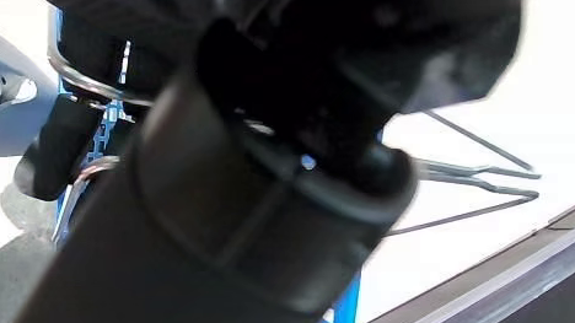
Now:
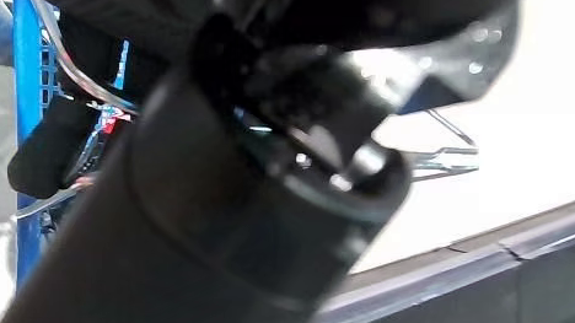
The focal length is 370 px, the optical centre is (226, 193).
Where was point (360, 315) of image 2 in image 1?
[477, 321]
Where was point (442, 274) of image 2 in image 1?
[555, 258]
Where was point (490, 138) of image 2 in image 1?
[559, 102]
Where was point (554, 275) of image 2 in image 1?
out of view
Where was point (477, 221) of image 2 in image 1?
[572, 193]
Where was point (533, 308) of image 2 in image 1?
out of view
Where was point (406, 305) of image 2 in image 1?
[525, 300]
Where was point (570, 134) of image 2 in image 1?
out of view
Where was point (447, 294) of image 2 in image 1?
[569, 278]
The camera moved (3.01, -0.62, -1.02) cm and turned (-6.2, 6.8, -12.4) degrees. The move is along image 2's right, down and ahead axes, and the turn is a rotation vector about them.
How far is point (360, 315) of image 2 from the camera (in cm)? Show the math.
Same point in image 1: (477, 321)
Lens distortion: small
Corrected for the turn = (477, 321) rotated by (6.2, -6.8, 12.4) degrees = (385, 312)
Shift in x = 385 - 360 = 25 px
Pixels from centre = 385 - 226 = 159 px
Depth = (focal length · move right - pixels from centre · move ahead) / shift = (370 · 3.01 - 159 · (-1.02)) / 25 = (1113.7 - (-162.18)) / 25 = 1275.88 / 25 = 51.0 cm
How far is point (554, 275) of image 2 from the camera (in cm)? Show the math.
Same point in image 1: out of view, so can't triangulate
Estimated depth ≈ 62.8 cm
